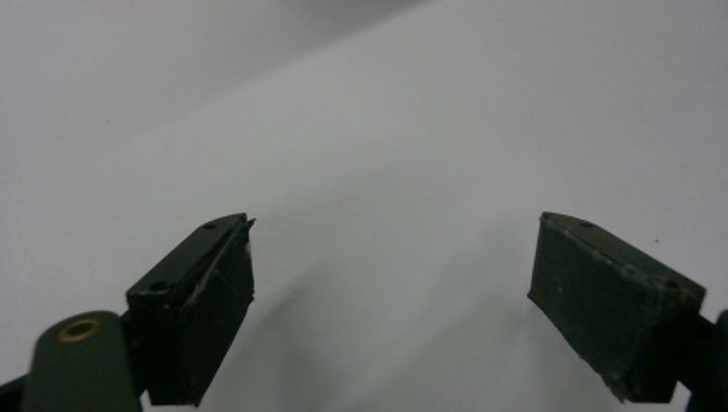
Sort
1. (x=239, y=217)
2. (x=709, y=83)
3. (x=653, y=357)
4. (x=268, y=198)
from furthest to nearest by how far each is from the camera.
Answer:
(x=709, y=83), (x=268, y=198), (x=239, y=217), (x=653, y=357)

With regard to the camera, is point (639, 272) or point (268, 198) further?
point (268, 198)

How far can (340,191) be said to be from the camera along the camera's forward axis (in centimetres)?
13.8

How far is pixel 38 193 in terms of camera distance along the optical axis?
0.143 metres

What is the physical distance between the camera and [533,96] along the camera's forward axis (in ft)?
0.531

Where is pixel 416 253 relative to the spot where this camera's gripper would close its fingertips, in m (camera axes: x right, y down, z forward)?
(0.008, 0.008, 0.010)

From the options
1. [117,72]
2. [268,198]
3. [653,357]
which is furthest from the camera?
[117,72]

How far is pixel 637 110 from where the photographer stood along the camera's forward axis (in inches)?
6.09

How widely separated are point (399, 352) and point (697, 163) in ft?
0.435

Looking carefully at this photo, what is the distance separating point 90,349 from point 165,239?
0.260 feet

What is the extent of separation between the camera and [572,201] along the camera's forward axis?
0.132 meters

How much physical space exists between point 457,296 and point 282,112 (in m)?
0.105

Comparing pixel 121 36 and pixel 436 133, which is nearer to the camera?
pixel 436 133

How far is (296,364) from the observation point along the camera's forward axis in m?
0.106

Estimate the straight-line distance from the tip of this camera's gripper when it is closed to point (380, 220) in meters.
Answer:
0.018

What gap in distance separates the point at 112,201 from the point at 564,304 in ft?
0.498

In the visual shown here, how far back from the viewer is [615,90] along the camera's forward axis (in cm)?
16.2

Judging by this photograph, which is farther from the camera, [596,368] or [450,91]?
[450,91]

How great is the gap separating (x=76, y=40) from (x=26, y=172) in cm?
9.4

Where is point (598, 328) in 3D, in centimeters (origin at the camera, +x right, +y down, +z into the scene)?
(4.4, 2.3, 7.0)

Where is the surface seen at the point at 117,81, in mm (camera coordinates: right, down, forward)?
(-119, -60, 179)

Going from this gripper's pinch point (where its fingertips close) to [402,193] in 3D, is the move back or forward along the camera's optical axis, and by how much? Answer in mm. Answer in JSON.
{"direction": "forward", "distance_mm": 23}

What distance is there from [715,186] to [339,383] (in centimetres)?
14.8

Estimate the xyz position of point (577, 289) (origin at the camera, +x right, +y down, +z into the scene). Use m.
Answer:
(0.043, 0.017, 0.074)

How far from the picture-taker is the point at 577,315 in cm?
7.5

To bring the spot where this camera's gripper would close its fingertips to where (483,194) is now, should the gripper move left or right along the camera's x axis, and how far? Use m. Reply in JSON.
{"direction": "right", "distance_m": 0.033}

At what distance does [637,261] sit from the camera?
65 millimetres
